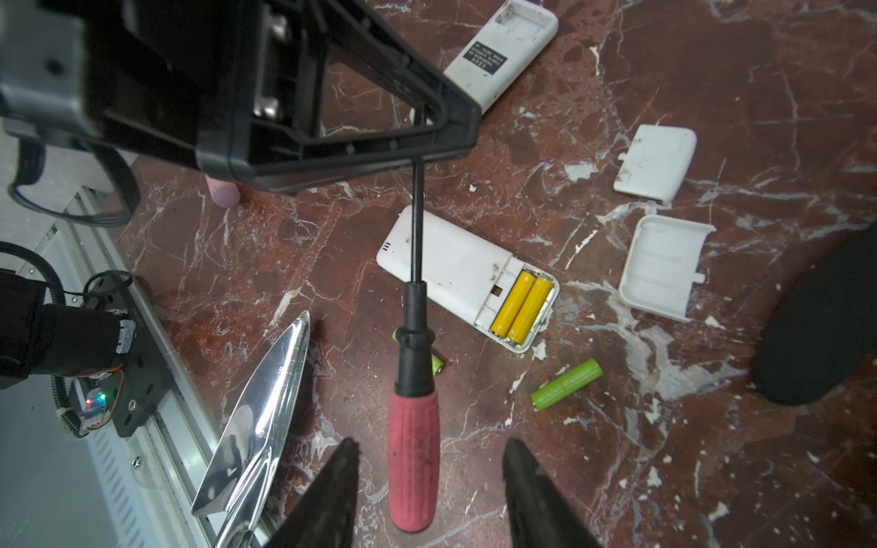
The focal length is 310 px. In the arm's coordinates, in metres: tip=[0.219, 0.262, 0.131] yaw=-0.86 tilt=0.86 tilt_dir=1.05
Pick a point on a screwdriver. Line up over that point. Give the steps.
Screwdriver: pixel (415, 398)
Spot straight below the gripper: (491, 418)
Error right in the image ≈ -0.010 m
Error up in the image ≈ 0.014 m
Image right, in the arm's axes = (cos(yaw), sin(yaw)) = (cos(-0.86), sin(-0.86)) = (0.652, -0.758)
Image up, in the arm's axes = (-sin(yaw), cos(yaw)) = (0.758, 0.652)
Move = error right * image right + error up * image up = -0.010 * (0.652, -0.758) + 0.014 * (0.758, 0.652) = (0.004, 0.017) m
Target = tip + move = (0.219, 0.262) + (0.004, 0.017) = (0.223, 0.279) m
Distance to move = sqrt(0.004^2 + 0.017^2) = 0.017 m
Lined up already (within 0.02 m)? 0.017 < 0.02, so yes
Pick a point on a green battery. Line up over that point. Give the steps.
Green battery: pixel (589, 371)
Spot straight below the gripper: (491, 418)
Error right in the image ≈ 0.061 m
Error up in the image ≈ 0.025 m
Image right, in the arm's axes = (cos(yaw), sin(yaw)) = (cos(-0.86), sin(-0.86)) = (0.652, -0.758)
Image up, in the arm's axes = (-sin(yaw), cos(yaw)) = (0.758, 0.652)
Move = error right * image right + error up * image up = 0.061 * (0.652, -0.758) + 0.025 * (0.758, 0.652) = (0.059, -0.030) m
Target = tip + move = (0.219, 0.262) + (0.059, -0.030) = (0.278, 0.232) m
Distance to move = sqrt(0.059^2 + (-0.030)^2) = 0.066 m
Lined up already (within 0.02 m)? 0.066 >= 0.02, so no
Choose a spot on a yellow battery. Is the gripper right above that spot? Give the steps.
Yellow battery: pixel (525, 280)
Spot straight below the gripper: (491, 418)
Error right in the image ≈ 0.031 m
Error up in the image ≈ 0.080 m
Image right, in the arm's axes = (cos(yaw), sin(yaw)) = (cos(-0.86), sin(-0.86)) = (0.652, -0.758)
Image up, in the arm's axes = (-sin(yaw), cos(yaw)) = (0.758, 0.652)
Move = error right * image right + error up * image up = 0.031 * (0.652, -0.758) + 0.080 * (0.758, 0.652) = (0.081, 0.029) m
Target = tip + move = (0.219, 0.262) + (0.081, 0.029) = (0.300, 0.291) m
Distance to move = sqrt(0.081^2 + 0.029^2) = 0.086 m
Lined up (within 0.02 m)? 0.086 >= 0.02, so no
